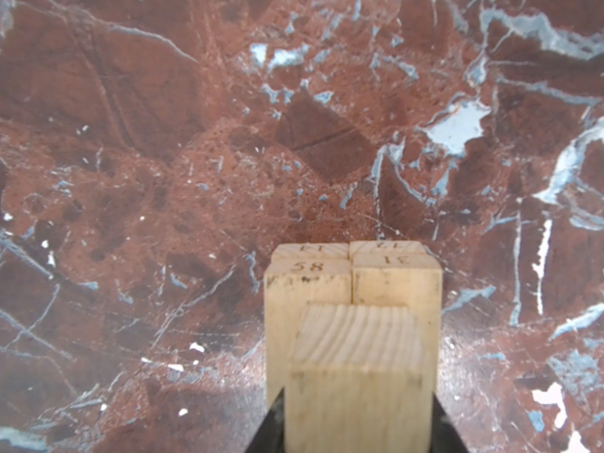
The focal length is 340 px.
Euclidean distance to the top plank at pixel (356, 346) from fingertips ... 3.2cm
